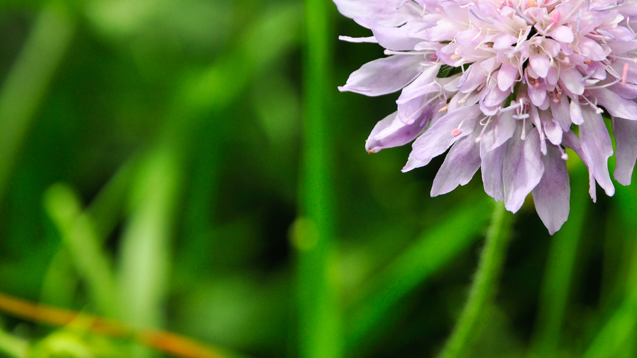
Need the farther of the surface at (126, 119) and the curved grass blade at (416, 267) from the camera.
Answer:
The farther one is the surface at (126, 119).
Need the farther of the surface at (194, 149) and the purple flower from the camera.
Answer:
The farther one is the surface at (194, 149).
Need the farther of the surface at (164, 88) and the surface at (147, 211) from the camera.
Answer:
The farther one is the surface at (164, 88).
Please determine how far apart the curved grass blade at (416, 267) and the purple flower at (526, 41) are. (in centimeters)
Answer:
Best guess: 3.9 cm.
